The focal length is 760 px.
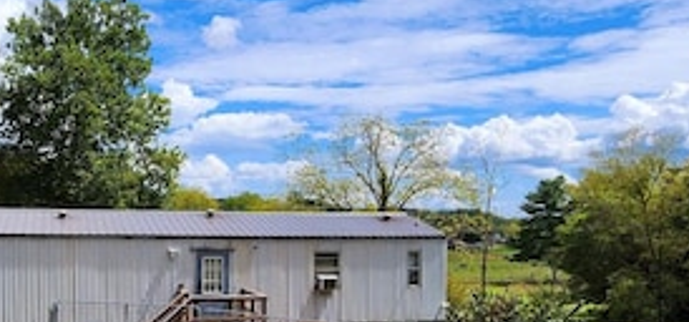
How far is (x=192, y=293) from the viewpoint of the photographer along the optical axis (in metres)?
18.7

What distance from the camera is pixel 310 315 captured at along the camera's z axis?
20.1 meters

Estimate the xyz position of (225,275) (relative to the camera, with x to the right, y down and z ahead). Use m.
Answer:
(-3.09, 2.92, 19.16)

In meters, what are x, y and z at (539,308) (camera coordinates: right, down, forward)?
(2.79, 2.20, 11.83)

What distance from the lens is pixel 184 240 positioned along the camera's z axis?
1871 cm

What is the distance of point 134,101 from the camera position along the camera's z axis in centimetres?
3428

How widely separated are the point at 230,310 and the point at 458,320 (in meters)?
7.88

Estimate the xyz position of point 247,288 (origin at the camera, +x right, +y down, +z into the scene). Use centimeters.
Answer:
(-252, 326, 1932)

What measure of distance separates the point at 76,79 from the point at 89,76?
565 mm

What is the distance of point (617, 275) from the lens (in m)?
43.6

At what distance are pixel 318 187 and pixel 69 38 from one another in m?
15.6

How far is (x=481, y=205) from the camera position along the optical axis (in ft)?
137

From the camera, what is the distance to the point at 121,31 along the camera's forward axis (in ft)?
118

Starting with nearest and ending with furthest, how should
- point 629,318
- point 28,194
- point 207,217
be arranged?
point 207,217 → point 28,194 → point 629,318

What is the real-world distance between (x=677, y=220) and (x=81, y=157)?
30.0m

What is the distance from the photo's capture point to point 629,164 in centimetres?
4574

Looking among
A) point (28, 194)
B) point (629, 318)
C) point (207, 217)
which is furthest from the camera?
point (629, 318)

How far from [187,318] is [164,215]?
15.8 ft

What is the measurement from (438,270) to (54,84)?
19.3 metres

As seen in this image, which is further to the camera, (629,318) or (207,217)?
(629,318)

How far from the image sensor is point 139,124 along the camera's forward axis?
33.9 metres
